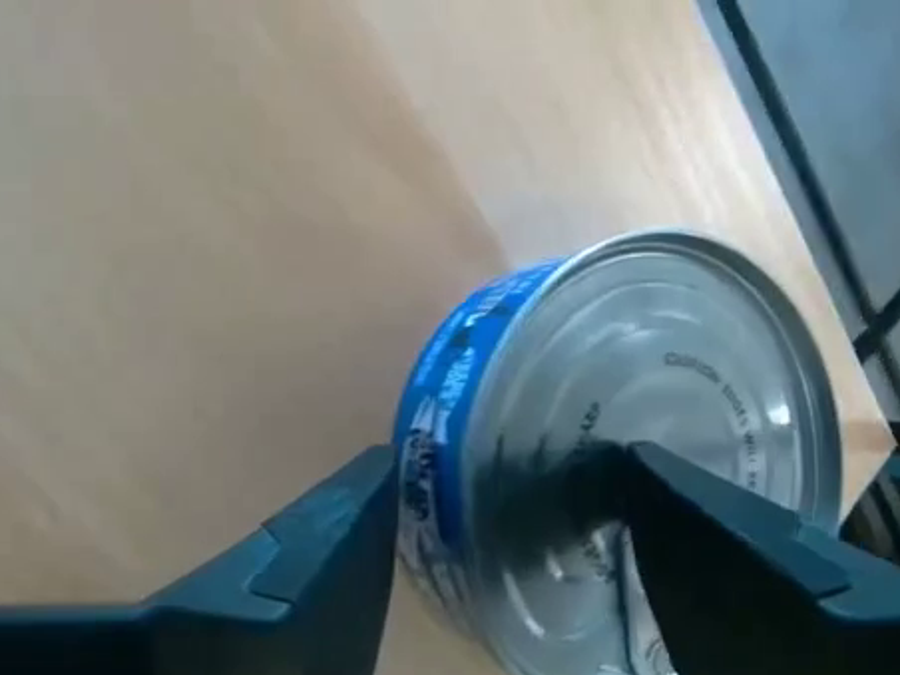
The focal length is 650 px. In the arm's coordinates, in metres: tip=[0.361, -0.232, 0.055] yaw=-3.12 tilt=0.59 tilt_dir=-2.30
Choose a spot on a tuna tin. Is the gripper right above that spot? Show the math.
Tuna tin: pixel (638, 341)
Spot straight below the gripper: (520, 469)
Offset right in the image ≈ 0.014 m
Offset up in the image ≈ 0.021 m
Image right, in the arm's axes = (cos(yaw), sin(yaw)) = (cos(-3.12), sin(-3.12)) = (-1.000, -0.022)
Image up, in the arm's axes = (-sin(yaw), cos(yaw)) = (0.022, -1.000)
Move = offset right · image right + offset up · image up = 0.014 · (-1.000, -0.022) + 0.021 · (0.022, -1.000) = (-0.014, -0.021) m
Target = tip + move = (0.361, -0.232) + (-0.014, -0.021) = (0.347, -0.253) m
Length of the move = √((-0.014)² + (-0.021)²) = 0.025 m
Lined up (within 0.02 m)? 0.025 ≥ 0.02, so no
